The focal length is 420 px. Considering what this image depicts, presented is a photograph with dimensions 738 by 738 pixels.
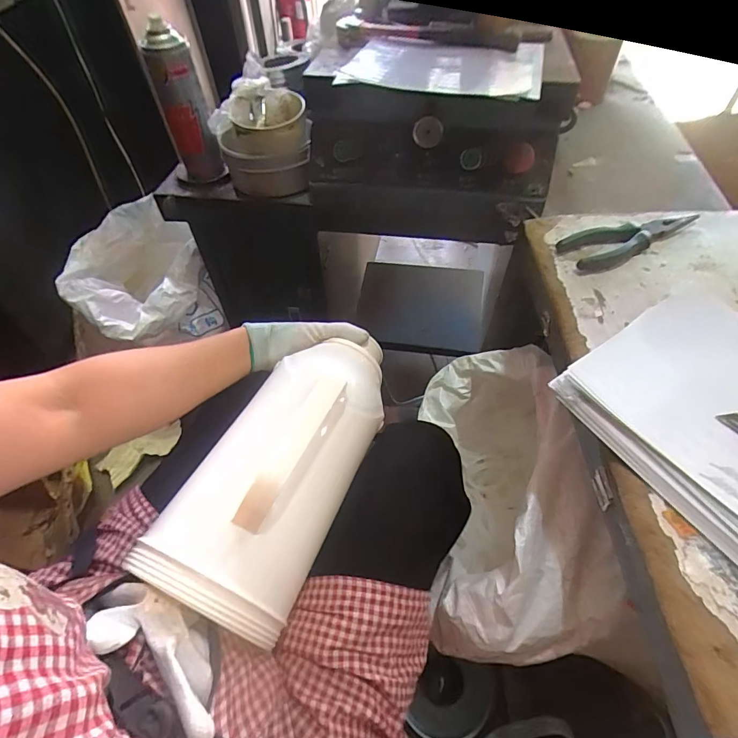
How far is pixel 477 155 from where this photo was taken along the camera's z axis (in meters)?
0.575

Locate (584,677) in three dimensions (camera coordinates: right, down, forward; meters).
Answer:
(0.334, 0.476, 0.643)

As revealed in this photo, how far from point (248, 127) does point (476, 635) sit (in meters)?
0.725

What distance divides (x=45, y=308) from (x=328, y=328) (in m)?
0.876

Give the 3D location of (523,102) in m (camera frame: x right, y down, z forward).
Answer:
(0.190, -0.327, 0.512)

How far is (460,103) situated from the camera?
507mm

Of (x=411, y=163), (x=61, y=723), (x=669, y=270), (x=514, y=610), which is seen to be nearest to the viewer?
(x=61, y=723)

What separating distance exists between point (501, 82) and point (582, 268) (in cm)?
32.4

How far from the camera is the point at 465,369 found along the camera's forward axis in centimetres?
65.3

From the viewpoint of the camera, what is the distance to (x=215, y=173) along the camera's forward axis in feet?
2.339

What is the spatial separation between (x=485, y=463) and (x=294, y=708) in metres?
0.470

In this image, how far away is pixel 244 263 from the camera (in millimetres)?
801

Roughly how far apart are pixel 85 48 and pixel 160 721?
179.4 cm

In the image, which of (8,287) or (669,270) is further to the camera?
(8,287)

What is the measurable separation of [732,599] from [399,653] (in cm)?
27.0

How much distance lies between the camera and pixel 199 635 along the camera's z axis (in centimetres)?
33.8

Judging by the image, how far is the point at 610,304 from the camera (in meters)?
0.442

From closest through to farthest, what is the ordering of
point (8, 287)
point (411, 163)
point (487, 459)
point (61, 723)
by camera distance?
point (61, 723)
point (411, 163)
point (487, 459)
point (8, 287)

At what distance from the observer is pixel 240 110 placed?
62.4 cm

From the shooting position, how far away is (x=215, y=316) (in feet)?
2.989

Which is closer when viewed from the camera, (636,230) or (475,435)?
(636,230)

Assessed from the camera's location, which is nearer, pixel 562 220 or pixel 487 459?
pixel 562 220

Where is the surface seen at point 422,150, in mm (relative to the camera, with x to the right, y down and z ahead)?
(73, -298, 569)
